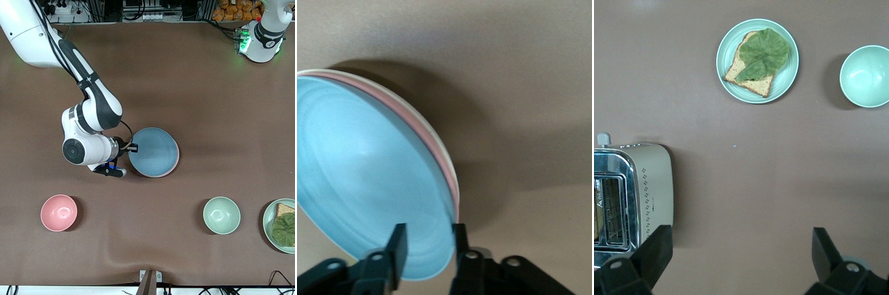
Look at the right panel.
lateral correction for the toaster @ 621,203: 26.4 centimetres to the left
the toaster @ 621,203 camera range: 47.5 centimetres
